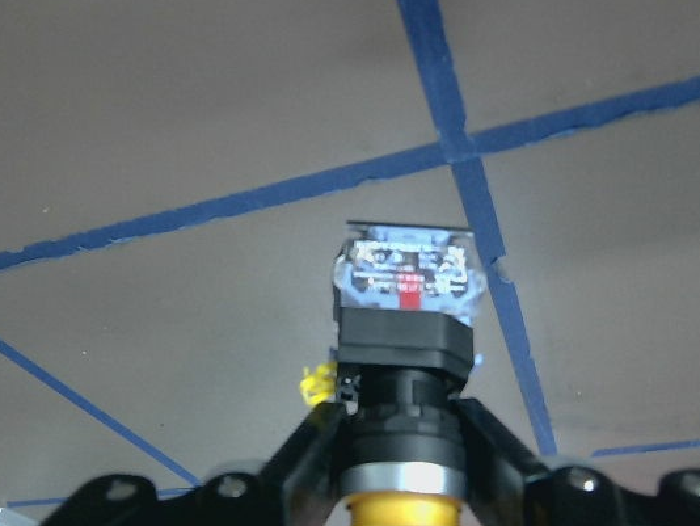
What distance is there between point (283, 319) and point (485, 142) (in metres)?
0.12

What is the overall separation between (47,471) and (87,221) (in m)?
0.28

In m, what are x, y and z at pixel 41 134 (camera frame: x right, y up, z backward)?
(-0.100, 0.042, -0.199)

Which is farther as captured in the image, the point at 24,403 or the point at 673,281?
the point at 24,403

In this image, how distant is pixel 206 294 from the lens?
0.852 feet

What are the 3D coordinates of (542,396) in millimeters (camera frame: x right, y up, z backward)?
(97, -68, -310)

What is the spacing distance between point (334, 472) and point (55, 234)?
0.16m

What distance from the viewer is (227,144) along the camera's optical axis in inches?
7.79

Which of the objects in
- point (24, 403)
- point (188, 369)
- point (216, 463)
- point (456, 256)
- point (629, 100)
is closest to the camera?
point (456, 256)

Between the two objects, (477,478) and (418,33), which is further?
(418,33)

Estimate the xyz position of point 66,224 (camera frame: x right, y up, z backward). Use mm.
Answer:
(-107, 14, -231)

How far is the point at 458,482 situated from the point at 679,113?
12.8 centimetres

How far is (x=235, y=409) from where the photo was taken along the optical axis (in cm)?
34.0

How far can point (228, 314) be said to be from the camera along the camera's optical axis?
270mm

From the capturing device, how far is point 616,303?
0.25 metres

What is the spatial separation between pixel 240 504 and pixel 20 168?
0.527 feet

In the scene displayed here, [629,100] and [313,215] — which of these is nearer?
[629,100]

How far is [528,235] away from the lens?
221 millimetres

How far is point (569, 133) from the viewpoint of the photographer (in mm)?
187

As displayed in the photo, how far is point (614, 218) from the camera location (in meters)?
0.21

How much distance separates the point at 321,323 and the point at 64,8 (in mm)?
155

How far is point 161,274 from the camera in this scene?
252 millimetres

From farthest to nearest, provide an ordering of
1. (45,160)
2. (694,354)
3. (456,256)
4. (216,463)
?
1. (216,463)
2. (694,354)
3. (45,160)
4. (456,256)
